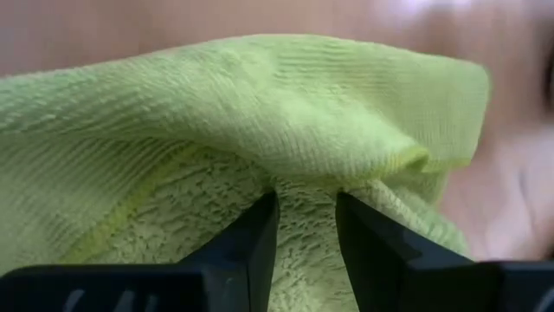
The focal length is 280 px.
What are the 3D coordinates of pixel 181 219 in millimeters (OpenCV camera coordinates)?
(-32, 21, 93)

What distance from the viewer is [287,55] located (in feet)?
0.318

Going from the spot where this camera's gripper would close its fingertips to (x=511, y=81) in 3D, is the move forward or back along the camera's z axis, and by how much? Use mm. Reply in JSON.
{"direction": "forward", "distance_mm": 48}

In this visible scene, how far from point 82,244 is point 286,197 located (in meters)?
0.066

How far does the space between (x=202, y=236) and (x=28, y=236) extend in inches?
1.90

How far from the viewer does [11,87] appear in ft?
0.233

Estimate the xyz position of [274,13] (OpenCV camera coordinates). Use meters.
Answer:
(-0.001, -0.050, 0.097)

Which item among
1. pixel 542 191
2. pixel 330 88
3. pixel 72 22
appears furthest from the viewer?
pixel 542 191

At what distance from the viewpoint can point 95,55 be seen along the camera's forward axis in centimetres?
7.9

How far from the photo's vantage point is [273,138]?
90mm

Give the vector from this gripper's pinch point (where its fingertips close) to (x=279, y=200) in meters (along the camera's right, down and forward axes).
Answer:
(-0.010, -0.002, -0.004)

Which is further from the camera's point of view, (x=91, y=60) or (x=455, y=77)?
(x=455, y=77)

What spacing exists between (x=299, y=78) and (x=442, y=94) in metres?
0.073

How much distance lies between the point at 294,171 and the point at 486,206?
0.141 meters

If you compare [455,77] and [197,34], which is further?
[455,77]

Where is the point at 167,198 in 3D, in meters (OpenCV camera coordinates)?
(-0.036, 0.013, 0.091)

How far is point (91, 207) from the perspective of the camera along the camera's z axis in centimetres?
8.3

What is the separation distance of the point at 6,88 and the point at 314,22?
0.095m

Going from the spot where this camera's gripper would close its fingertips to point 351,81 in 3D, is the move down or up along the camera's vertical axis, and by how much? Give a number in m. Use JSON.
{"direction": "up", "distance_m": 0.047}

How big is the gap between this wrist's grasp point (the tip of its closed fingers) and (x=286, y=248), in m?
0.018

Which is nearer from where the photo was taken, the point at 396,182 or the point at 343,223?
the point at 343,223

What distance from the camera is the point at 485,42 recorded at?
0.473 ft

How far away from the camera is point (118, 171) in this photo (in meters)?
0.085

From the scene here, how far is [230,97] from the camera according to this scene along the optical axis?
0.087 m

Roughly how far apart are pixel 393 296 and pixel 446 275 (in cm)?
2.0

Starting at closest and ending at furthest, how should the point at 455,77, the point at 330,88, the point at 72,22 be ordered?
the point at 72,22 → the point at 330,88 → the point at 455,77

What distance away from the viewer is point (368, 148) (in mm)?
99
